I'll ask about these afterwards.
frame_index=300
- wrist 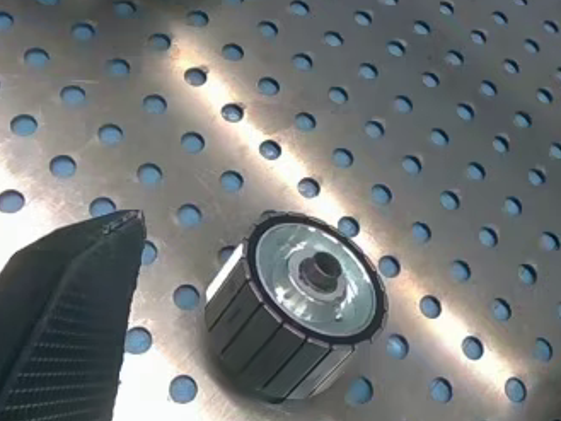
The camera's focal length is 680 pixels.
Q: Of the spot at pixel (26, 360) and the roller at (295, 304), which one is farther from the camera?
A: the roller at (295, 304)
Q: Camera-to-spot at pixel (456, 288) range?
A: around 0.198 m
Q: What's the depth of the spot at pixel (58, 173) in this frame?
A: around 0.179 m
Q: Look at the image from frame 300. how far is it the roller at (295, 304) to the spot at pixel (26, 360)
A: around 0.084 m
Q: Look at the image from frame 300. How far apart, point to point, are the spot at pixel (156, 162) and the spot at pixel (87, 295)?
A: around 0.110 m
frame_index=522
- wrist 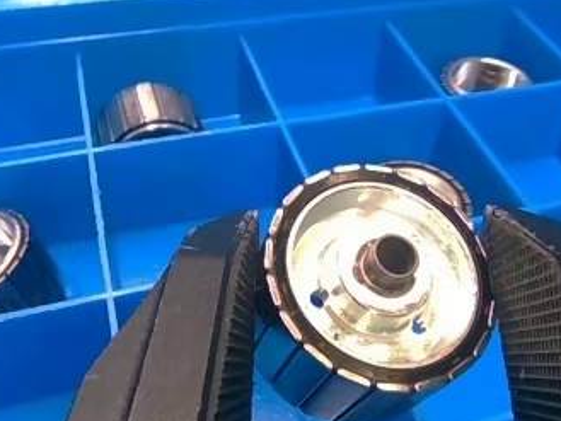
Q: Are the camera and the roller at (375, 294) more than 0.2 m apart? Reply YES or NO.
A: NO
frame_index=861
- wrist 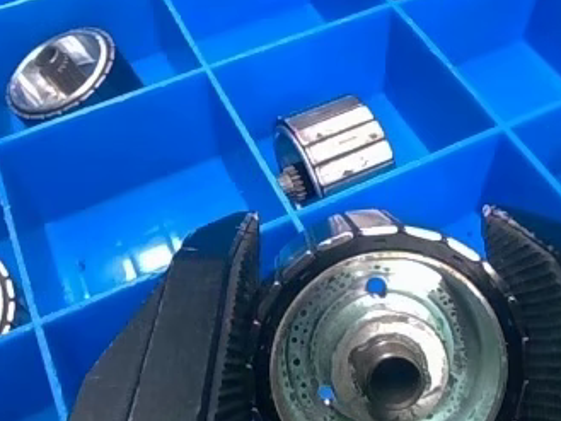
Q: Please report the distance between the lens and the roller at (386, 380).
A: around 0.085 m
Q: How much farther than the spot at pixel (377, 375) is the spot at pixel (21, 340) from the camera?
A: around 0.047 m
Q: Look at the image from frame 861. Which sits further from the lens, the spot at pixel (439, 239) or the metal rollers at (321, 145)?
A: the metal rollers at (321, 145)
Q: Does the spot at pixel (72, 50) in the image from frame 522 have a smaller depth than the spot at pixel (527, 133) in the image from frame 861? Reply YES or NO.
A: NO
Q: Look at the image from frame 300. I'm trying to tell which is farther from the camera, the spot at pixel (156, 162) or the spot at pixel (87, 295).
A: the spot at pixel (156, 162)
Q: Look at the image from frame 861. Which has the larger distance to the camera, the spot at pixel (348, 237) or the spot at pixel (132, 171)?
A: the spot at pixel (132, 171)
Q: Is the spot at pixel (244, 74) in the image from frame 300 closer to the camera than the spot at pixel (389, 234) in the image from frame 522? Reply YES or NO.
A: NO
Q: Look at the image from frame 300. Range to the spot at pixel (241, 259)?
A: around 0.149 m
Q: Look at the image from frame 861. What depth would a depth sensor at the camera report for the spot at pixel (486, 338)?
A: around 0.085 m
